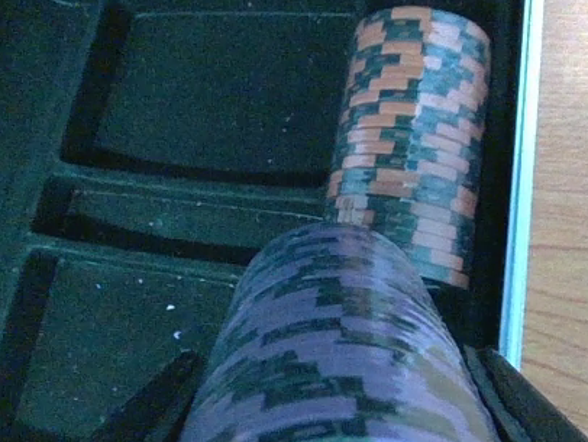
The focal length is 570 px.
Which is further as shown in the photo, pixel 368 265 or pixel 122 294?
pixel 122 294

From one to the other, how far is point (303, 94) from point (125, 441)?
0.449 feet

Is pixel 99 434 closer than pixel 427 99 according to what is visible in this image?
Yes

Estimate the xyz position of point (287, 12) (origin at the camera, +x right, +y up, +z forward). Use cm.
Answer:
(-0.2, 7.3, 19.5)

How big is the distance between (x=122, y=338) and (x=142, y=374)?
0.014m

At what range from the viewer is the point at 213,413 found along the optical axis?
71 millimetres

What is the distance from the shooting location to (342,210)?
0.141m

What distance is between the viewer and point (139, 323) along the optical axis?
7.37 inches

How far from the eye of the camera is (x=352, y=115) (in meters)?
0.147

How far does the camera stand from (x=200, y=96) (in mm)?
198

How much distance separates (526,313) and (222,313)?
0.297ft

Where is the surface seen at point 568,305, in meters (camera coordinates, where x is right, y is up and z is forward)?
(0.077, -0.024, 0.155)

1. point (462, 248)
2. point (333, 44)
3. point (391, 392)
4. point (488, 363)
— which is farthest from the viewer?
point (333, 44)

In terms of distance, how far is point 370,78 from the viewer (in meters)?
0.145

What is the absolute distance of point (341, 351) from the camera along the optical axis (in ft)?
0.239

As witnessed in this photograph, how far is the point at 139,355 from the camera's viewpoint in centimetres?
18.4

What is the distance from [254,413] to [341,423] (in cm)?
1.0
